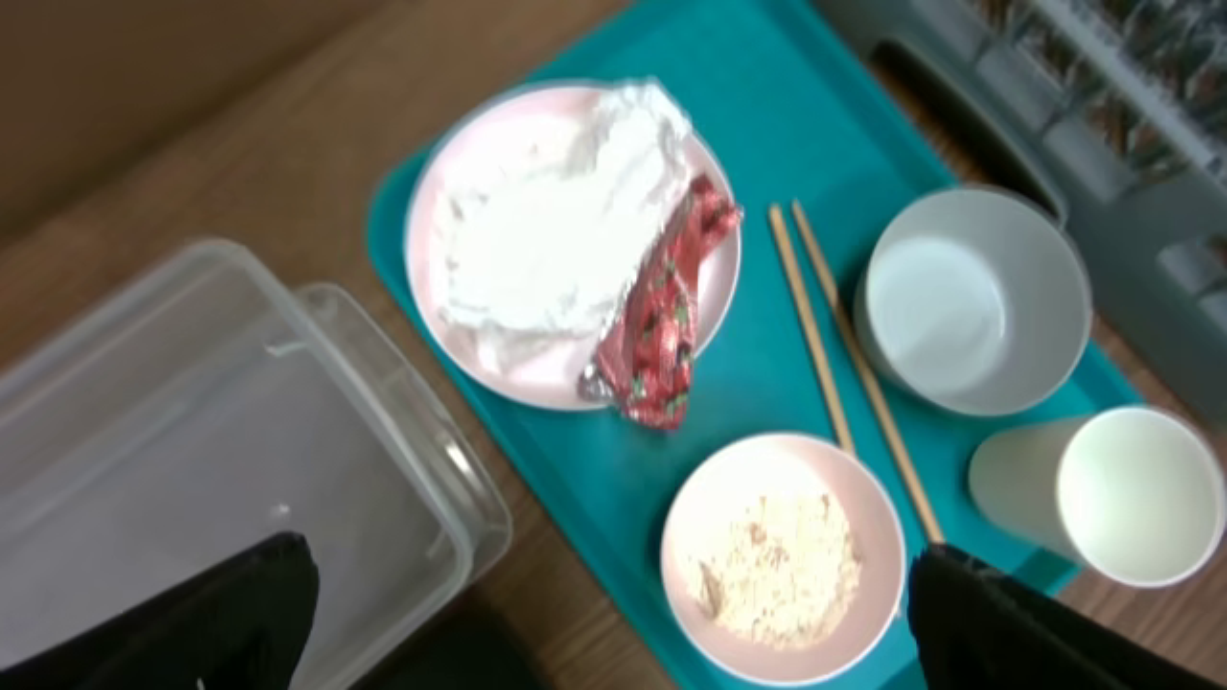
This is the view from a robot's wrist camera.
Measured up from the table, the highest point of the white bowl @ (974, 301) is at 49 mm.
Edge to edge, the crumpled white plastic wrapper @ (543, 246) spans 157 mm.
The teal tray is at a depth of 381 mm.
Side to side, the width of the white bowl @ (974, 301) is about 115 mm.
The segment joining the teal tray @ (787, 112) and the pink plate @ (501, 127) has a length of 174 mm.
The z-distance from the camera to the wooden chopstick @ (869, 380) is 357 mm.
